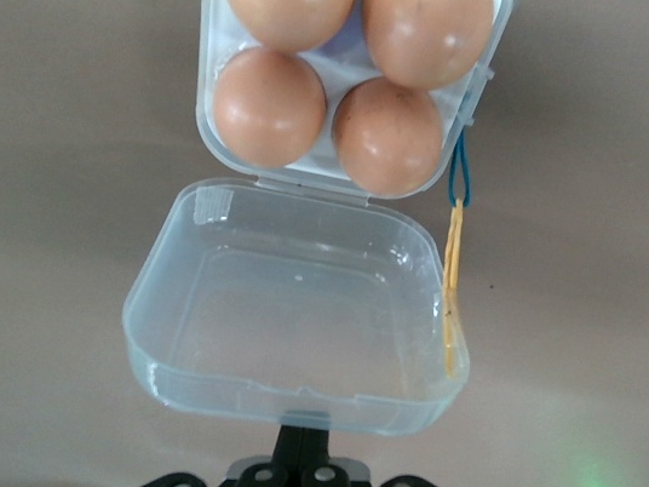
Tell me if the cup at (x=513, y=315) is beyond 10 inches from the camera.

Cup not found

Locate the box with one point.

(x=483, y=80)

